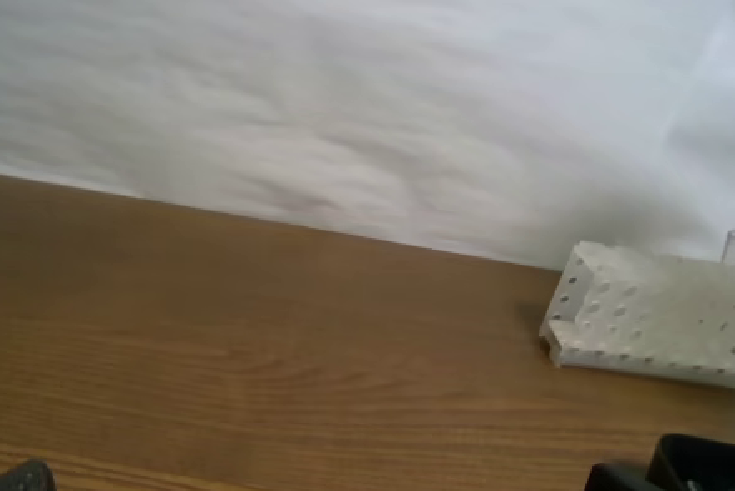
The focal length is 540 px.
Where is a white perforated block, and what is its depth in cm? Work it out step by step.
Location: (664, 315)
Edge pixels: (667, 377), (685, 258)
Apparent size = √((685 - 667)² + (377 - 258)²) = 120 px
Physical size ≈ 10.3 cm
Depth = focal length · physical size / apparent size = 540 · 10.3 / 120 = 46.4 cm
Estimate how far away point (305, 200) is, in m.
0.63
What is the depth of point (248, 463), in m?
0.32
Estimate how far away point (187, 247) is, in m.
0.55
